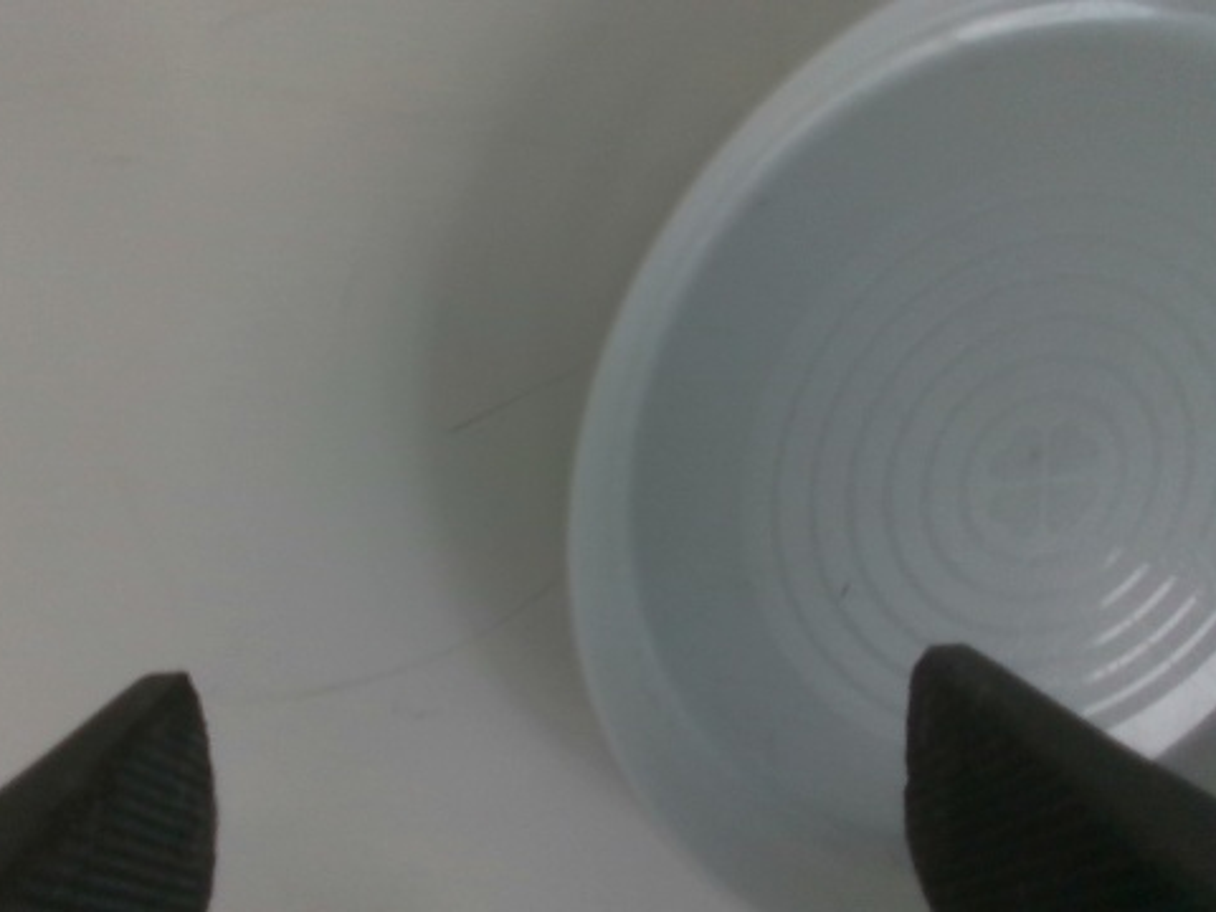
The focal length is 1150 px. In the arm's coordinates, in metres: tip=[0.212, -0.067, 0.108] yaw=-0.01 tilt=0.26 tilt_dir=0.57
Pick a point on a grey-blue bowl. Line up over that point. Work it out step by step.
Grey-blue bowl: pixel (986, 434)
Where the gripper would land: (453, 544)
Error right in the picture ~ 0.092 m
Error up in the picture ~ 0.014 m
Picture right, in the arm's axes = (cos(yaw), sin(yaw)) = (cos(-0.01), sin(-0.01)) = (1.000, -0.010)
Picture up, in the arm's axes = (-sin(yaw), cos(yaw)) = (0.010, 1.000)
Move = error right * picture right + error up * picture up = 0.092 * (1.000, -0.010) + 0.014 * (0.010, 1.000) = (0.092, 0.013) m
Target = tip + move = (0.212, -0.067) + (0.092, 0.013) = (0.304, -0.054) m
Length of the move = sqrt(0.092**2 + 0.013**2) = 0.093 m
Lined up before the move (within 0.02 m)? 0.093 >= 0.02, so no
